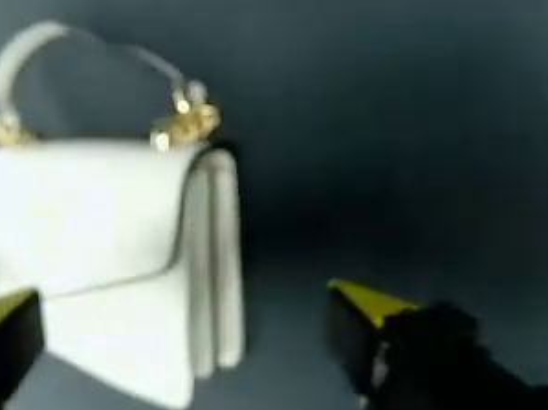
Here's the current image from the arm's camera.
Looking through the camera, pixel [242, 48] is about 19.1 cm away.
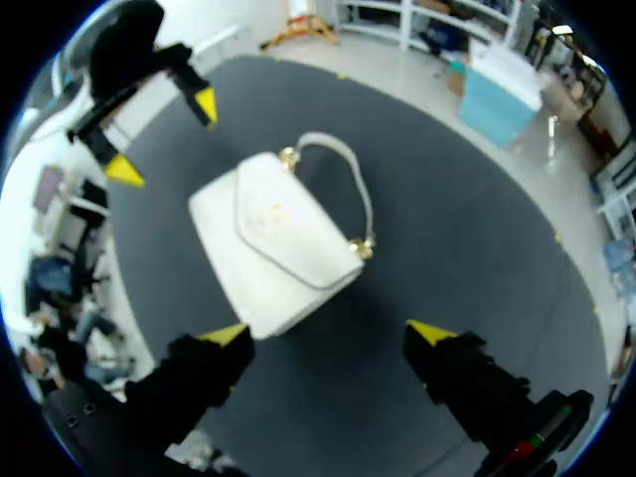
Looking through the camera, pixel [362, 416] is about 19.3 cm away.
